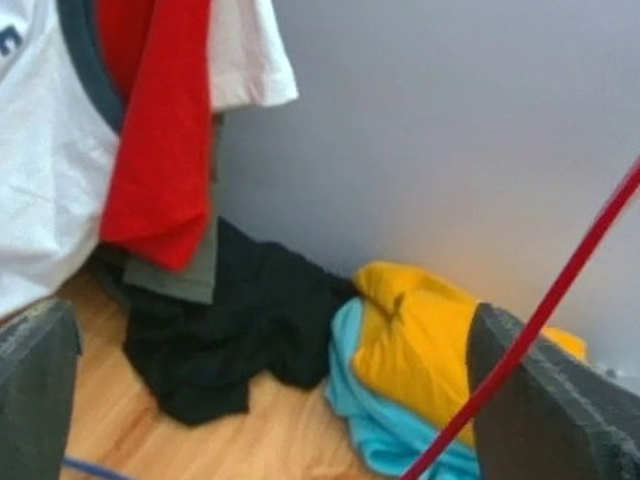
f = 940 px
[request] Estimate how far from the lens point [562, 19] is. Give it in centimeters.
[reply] Depth: 65.3 centimeters.
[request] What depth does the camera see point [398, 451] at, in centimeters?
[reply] I'd estimate 63.8 centimeters.
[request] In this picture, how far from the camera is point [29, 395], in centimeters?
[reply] It's about 11.9 centimeters away.
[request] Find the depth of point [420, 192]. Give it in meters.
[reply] 0.746 meters from the camera.
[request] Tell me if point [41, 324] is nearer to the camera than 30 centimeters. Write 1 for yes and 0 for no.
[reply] 1
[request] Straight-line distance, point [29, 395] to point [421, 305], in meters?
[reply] Roughly 0.551 meters.
